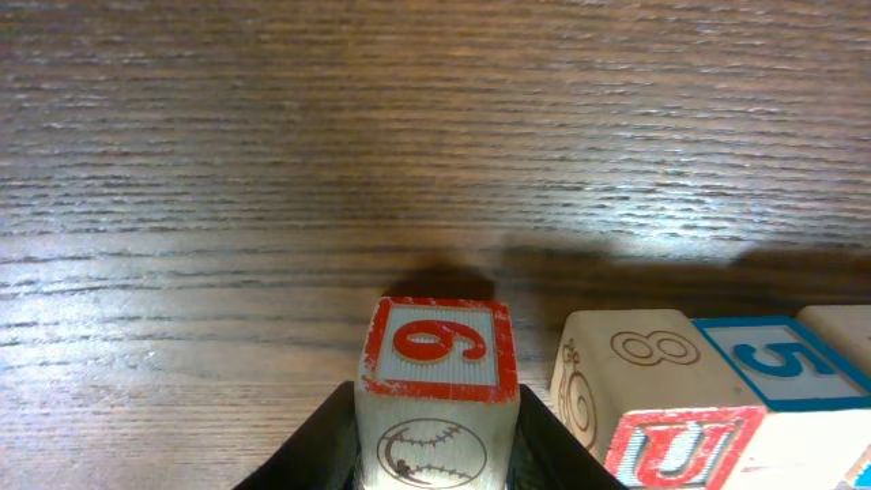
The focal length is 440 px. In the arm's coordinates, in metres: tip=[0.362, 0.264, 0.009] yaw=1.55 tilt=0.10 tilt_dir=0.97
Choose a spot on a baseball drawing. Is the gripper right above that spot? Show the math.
Baseball drawing: at (430, 449)
Going straight down, the gripper lands at: (430, 406)
Offset right in the picture ≈ -0.001 m
Offset up in the picture ≈ 0.004 m
Picture right, in the arm's axes = (cos(yaw), sin(yaw)) = (cos(1.55), sin(1.55)) = (0.021, 1.000)
Picture up, in the arm's axes = (-sin(yaw), cos(yaw)) = (-1.000, 0.021)
Move = offset right · picture right + offset up · picture up = -0.001 · (0.021, 1.000) + 0.004 · (-1.000, 0.021) = (-0.004, -0.001) m
Target = tip + move = (0.362, 0.264) + (-0.004, -0.001) = (0.358, 0.263) m
Distance to move = √((-0.004)² + (-0.001)²) = 0.004 m
Lined up (within 0.02 m)? 0.004 < 0.02, so yes
